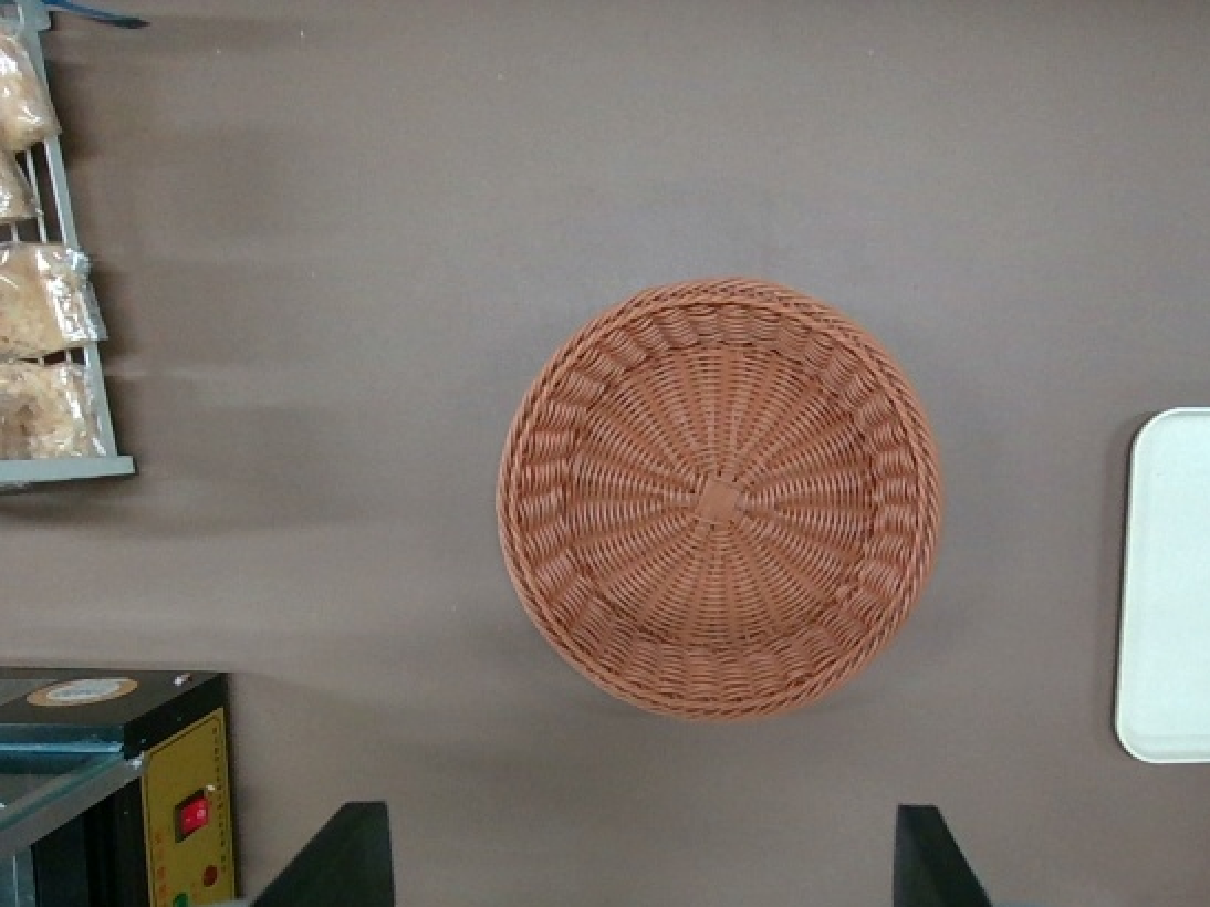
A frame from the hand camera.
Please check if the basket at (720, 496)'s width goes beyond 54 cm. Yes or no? no
